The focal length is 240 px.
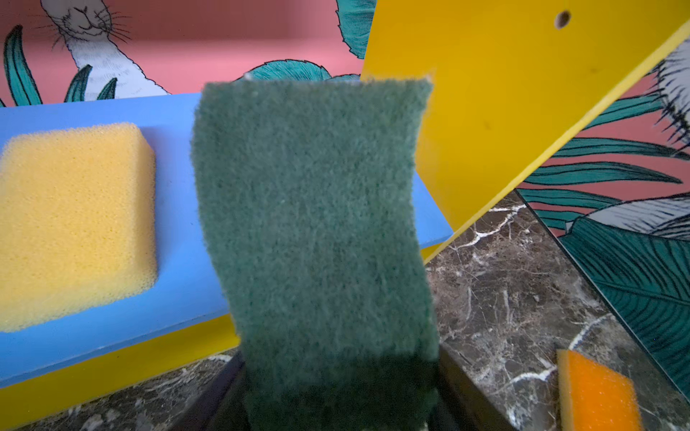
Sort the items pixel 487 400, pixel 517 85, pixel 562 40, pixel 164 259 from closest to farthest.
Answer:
pixel 487 400 → pixel 562 40 → pixel 517 85 → pixel 164 259

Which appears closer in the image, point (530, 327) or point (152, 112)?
point (152, 112)

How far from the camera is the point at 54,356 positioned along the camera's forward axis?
124mm

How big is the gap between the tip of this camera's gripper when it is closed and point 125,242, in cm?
12.6

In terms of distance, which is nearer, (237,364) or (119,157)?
(237,364)

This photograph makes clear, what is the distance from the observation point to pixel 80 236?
0.130 m

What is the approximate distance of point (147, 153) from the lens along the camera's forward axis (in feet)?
0.589

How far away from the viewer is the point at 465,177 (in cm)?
17.5

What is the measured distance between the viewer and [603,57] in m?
0.098

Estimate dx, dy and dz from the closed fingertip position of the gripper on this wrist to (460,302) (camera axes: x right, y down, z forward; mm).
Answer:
(162, 65, 224)

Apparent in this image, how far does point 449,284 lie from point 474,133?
9.04 inches

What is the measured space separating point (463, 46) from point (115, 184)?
0.763ft

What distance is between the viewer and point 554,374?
288 mm

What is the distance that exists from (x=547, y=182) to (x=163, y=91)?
70.6 cm

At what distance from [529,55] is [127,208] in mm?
234

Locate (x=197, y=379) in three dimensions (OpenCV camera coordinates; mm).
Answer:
(-138, 158, 239)

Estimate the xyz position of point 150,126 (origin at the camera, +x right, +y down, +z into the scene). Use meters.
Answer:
(-0.161, -0.066, 0.208)

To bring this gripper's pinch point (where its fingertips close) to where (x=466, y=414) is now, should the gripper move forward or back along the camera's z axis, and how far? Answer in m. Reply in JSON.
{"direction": "back", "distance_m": 0.033}

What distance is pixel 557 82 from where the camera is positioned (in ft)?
0.375

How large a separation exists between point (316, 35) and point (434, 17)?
0.318 m

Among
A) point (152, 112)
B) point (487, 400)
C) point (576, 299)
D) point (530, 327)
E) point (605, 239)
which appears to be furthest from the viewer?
point (605, 239)

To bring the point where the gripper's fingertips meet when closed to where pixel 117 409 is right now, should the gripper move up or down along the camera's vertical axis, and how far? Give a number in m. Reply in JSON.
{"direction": "down", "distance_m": 0.121}

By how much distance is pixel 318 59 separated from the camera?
0.459 metres

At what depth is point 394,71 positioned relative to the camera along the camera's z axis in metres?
0.223

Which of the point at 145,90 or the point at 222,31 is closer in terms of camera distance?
the point at 222,31

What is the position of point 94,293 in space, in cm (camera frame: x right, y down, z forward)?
(-12.8, 4.2, 12.7)

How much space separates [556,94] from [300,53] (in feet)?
1.394
